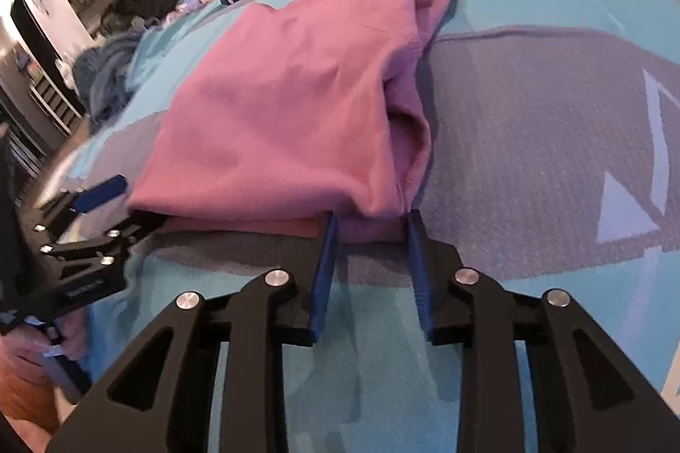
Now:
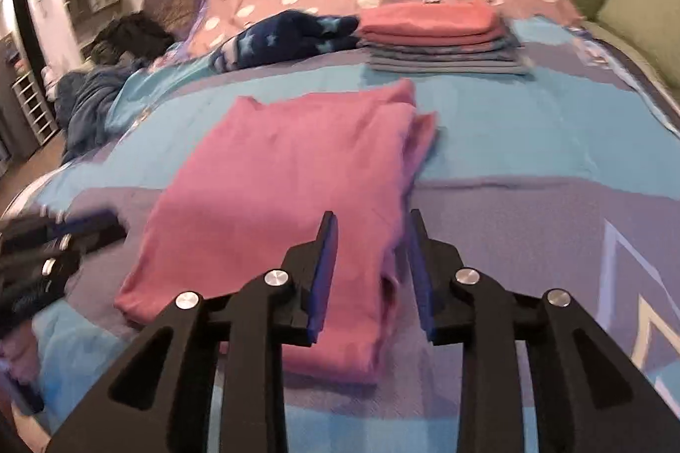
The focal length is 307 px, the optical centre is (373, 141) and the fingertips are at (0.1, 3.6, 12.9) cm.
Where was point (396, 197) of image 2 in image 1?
[415, 48]
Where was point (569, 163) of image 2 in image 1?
[595, 20]
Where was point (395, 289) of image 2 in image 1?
[422, 127]
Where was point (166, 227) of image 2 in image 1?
[182, 118]
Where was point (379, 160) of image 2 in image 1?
[395, 21]
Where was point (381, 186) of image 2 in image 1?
[399, 39]
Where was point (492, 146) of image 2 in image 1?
[512, 5]
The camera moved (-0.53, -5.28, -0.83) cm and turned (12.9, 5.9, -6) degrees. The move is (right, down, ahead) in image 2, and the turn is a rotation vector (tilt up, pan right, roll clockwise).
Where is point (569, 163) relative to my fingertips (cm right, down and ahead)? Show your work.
Match in image 1: (595, 20)
Lens distortion: too large to triangulate
Depth by eye ≈ 22.7 cm
Right of the camera ≈ 17.1 cm
Down from the camera ≈ 1.9 cm
Offset = (right, down, depth) − fingertips = (17.1, 1.9, 22.7) − (0.1, 3.6, 12.9) = (17.0, -1.7, 9.8) cm
Would the fingertips close on that exact spot? no
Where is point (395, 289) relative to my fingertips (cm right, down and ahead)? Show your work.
Match in image 1: (422, 127)
Lens distortion: too large to triangulate
Depth by eye ≈ 15.4 cm
Right of the camera ≈ 1.2 cm
Down from the camera ≈ 8.1 cm
Offset = (right, down, depth) − fingertips = (1.2, 8.1, 15.4) − (0.1, 3.6, 12.9) = (1.1, 4.5, 2.5) cm
Would the fingertips close on that exact spot? no
